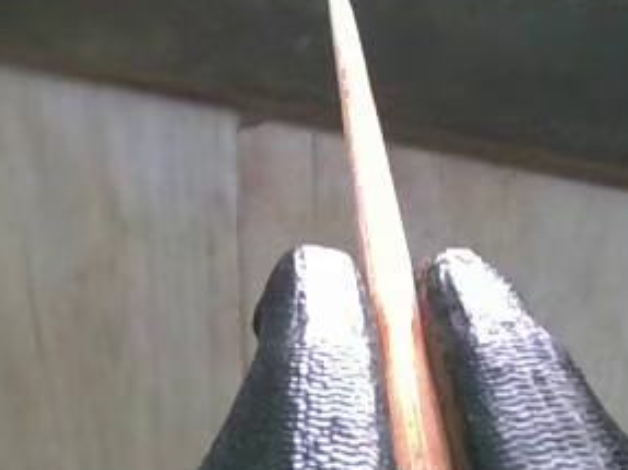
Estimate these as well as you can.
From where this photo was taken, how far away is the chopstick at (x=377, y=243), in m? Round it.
The chopstick at (x=377, y=243) sits about 0.11 m away.
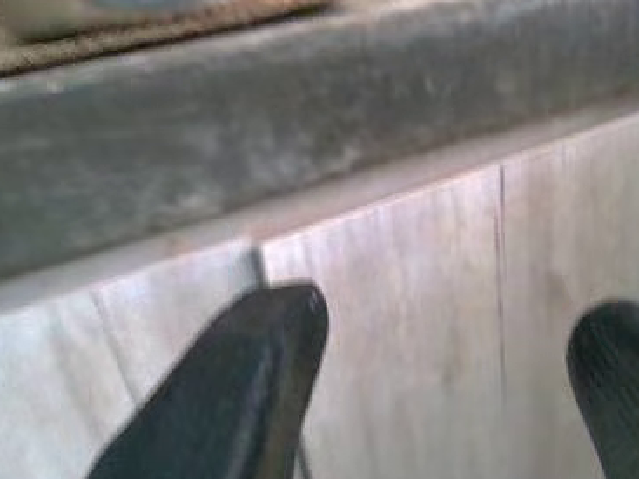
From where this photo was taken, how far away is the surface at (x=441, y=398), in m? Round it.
The surface at (x=441, y=398) sits about 0.43 m away.
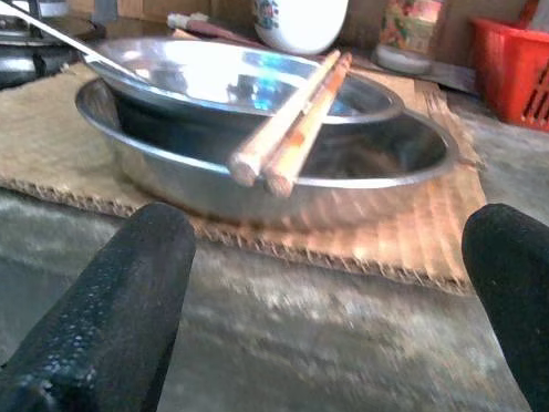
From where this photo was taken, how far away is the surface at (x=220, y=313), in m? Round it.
The surface at (x=220, y=313) sits about 0.14 m away.
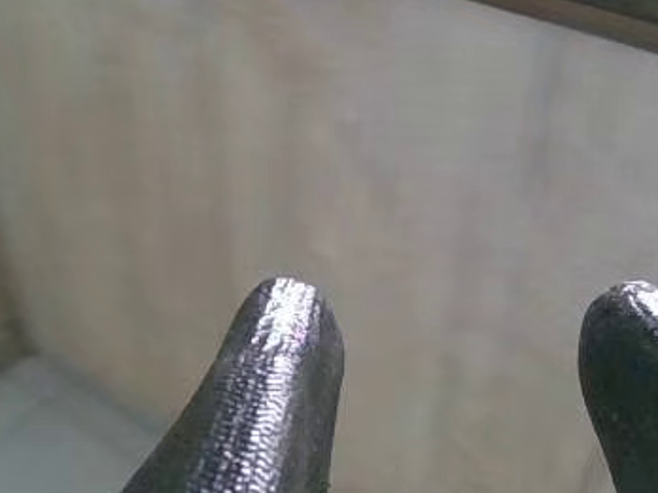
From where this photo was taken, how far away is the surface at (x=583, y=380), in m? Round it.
The surface at (x=583, y=380) sits about 0.10 m away.
